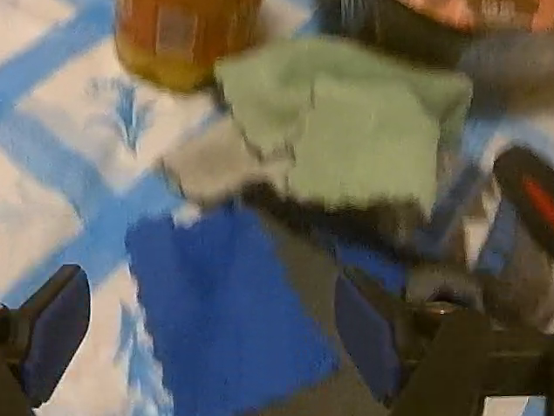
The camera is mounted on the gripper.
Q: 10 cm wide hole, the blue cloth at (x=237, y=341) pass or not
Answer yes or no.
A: yes
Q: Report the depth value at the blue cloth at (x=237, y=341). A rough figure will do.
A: Close to 28 cm.
